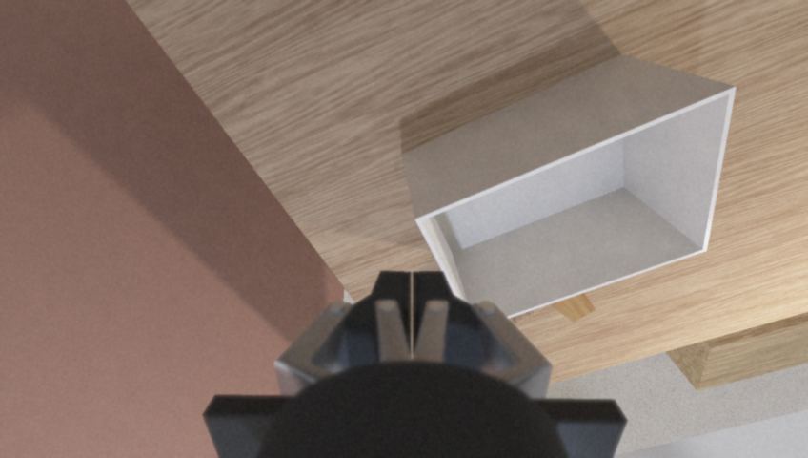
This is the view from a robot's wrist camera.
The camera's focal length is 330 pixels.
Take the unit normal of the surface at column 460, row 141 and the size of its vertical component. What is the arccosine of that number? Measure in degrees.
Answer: ~90 degrees
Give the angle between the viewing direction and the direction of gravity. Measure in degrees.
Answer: ~37 degrees
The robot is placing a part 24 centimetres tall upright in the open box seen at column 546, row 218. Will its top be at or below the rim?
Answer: nope
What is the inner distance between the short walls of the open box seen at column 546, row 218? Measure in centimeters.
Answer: ~22 centimetres
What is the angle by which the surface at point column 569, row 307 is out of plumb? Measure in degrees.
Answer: ~90 degrees
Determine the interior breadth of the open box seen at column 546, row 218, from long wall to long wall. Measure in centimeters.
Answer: ~15 centimetres
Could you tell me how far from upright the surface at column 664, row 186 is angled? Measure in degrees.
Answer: ~0 degrees
